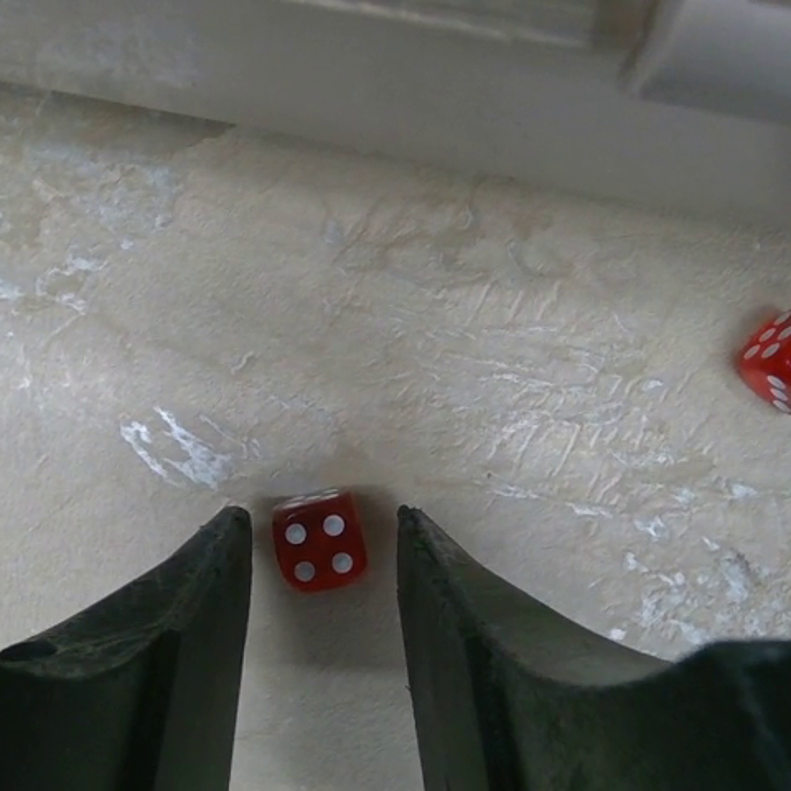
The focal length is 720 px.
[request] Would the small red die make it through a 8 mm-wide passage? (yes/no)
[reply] No
